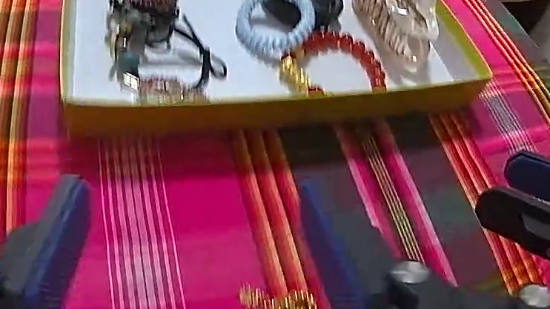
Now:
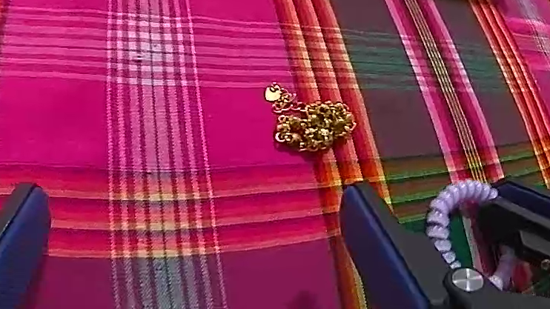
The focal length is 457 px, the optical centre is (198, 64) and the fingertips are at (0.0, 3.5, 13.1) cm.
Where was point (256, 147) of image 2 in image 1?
out of view
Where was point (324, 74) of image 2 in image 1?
[291, 268]
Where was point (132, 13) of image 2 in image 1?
[125, 243]
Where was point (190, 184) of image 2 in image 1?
out of view
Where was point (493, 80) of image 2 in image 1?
[461, 220]
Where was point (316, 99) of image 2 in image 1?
[284, 292]
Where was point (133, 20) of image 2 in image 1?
[127, 249]
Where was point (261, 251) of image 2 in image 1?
out of view
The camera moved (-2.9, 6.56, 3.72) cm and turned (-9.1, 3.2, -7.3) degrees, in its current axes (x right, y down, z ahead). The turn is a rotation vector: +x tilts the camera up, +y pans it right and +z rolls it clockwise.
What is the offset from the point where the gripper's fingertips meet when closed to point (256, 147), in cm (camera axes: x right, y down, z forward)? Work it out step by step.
In image 1: out of view, so can't triangulate
Depth by eye: about 15.6 cm
Right of the camera = (x - centre x) * depth / focal length = (256 - 198) * 15.6 / 457 = 2.0 cm
Down from the camera = (y - centre y) * depth / focal length = (147 - 64) * 15.6 / 457 = 2.8 cm
Offset = (right, down, depth) - fingertips = (2.0, 2.8, 15.6) - (0.0, 3.5, 13.1) = (2.0, -0.7, 2.5) cm
Between the fingers? no
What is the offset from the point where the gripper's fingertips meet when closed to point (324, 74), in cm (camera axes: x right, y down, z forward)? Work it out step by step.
In image 1: (291, 268)
Lens distortion: too large to triangulate
Depth by eye: about 18.2 cm
Right of the camera: about 5.2 cm
Down from the camera: about 0.4 cm
Offset = (right, down, depth) - fingertips = (5.2, 0.4, 18.2) - (0.0, 3.5, 13.1) = (5.2, -3.1, 5.1) cm
Between the fingers? no
